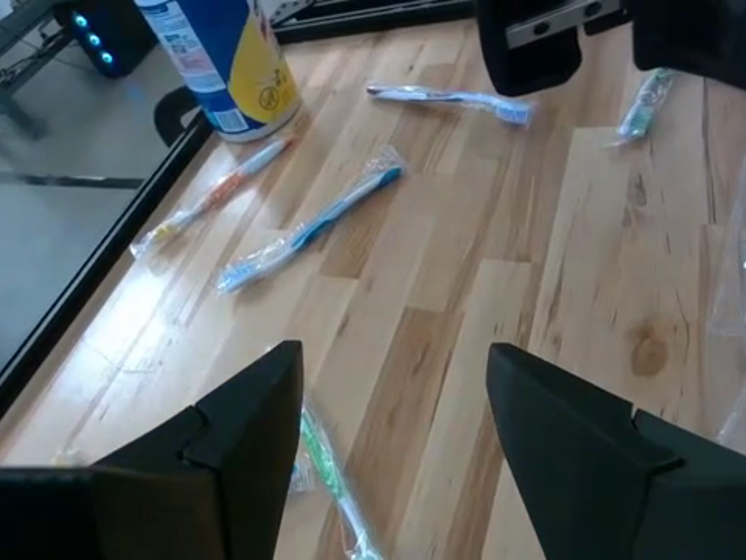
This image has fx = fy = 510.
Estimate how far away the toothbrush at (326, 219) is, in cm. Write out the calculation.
Actual size ≈ 18.8 cm
Edges: (220, 288), (402, 172)
Size in pixels = √((402 − 220)² + (288 − 172)²) = 216 px
Depth = focal length × actual size / size in pixels = 510 × 18.8 / 216 = 44.4 cm
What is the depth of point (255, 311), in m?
0.407
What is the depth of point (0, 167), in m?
3.112
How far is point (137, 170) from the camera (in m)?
2.537
